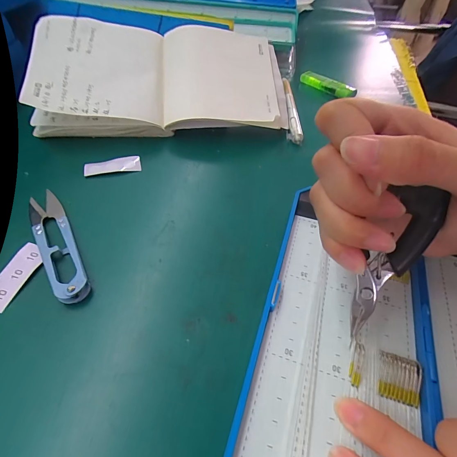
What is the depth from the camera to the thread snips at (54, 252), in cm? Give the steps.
Edges: (46, 189), (83, 300)
Actual size parallel to the image plane ≈ 7.9 cm
Size in pixels = sqrt((83 - 46)^2 + (300 - 189)^2) = 117 px
Focal length ≈ 290 px
Distance from the camera = focal length * actual size / size in pixels = 290 * 7.9 / 117 = 19.6 cm
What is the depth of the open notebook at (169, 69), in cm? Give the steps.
Edges: (23, 79), (280, 76)
Actual size parallel to the image plane ≈ 26.3 cm
Size in pixels = sqrt((280 - 23)^2 + (79 - 76)^2) = 257 px
Distance from the camera = focal length * actual size / size in pixels = 290 * 26.3 / 257 = 29.7 cm
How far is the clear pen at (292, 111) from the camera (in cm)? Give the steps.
Edges: (288, 80), (293, 143)
Actual size parallel to the image plane ≈ 6.9 cm
Size in pixels = sqrt((293 - 288)^2 + (143 - 80)^2) = 63 px
Distance from the camera = focal length * actual size / size in pixels = 290 * 6.9 / 63 = 31.8 cm
